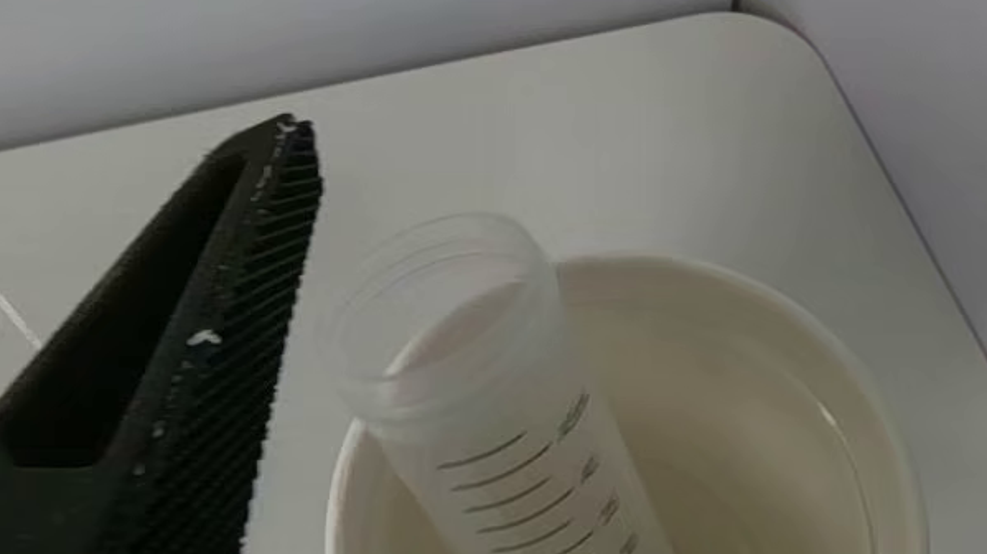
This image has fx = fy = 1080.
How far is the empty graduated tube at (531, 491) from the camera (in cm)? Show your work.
Physical span ≈ 2.8 cm
Edge pixels: (436, 531), (627, 453)
Span in pixels = √((627 - 436)² + (531 - 453)²) = 206 px
Distance from the camera = focal length × physical span / span in pixels = 1080 × 2.8 / 206 = 14.7 cm
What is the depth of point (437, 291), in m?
0.158
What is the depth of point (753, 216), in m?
0.280
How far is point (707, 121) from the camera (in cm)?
30.1
